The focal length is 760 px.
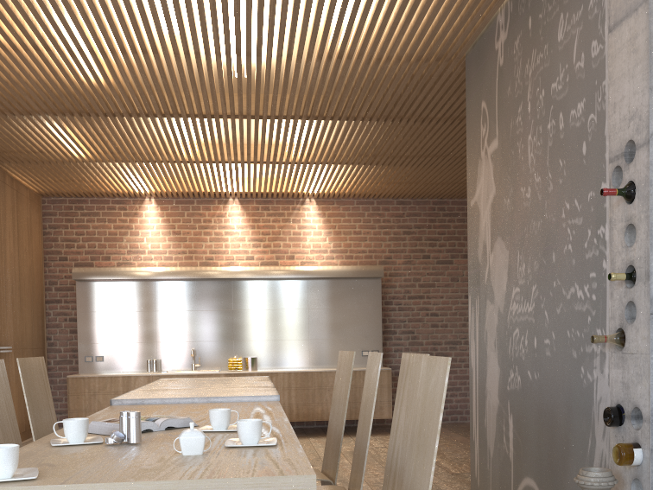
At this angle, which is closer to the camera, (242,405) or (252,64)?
(242,405)

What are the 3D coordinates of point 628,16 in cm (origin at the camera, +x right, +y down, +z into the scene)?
(126, -94, 333)

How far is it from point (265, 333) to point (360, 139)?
342 centimetres

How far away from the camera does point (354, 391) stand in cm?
962

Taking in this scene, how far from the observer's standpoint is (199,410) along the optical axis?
3.99 metres

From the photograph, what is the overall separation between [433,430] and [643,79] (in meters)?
1.77

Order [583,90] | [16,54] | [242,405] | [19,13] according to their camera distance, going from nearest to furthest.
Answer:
[583,90]
[242,405]
[19,13]
[16,54]

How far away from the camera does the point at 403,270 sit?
1098 cm

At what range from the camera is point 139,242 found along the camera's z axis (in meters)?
10.7

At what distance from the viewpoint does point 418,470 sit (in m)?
2.40

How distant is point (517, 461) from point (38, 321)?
289 inches

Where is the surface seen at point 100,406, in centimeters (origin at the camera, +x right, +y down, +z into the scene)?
(-281, 200, 929)

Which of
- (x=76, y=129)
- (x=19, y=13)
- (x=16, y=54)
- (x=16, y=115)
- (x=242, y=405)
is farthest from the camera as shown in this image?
(x=76, y=129)

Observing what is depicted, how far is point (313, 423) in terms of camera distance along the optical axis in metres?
10.6

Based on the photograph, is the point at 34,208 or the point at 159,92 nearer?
the point at 159,92

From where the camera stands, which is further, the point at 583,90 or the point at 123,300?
the point at 123,300

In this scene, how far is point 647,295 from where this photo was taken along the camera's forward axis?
3041 millimetres

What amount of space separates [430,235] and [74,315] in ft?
16.8

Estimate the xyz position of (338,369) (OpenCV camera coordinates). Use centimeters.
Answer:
(6, 68, 410)

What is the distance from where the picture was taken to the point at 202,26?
16.8ft

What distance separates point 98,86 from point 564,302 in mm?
4238

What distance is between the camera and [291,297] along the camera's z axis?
1035 cm

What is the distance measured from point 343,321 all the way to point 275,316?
94 centimetres
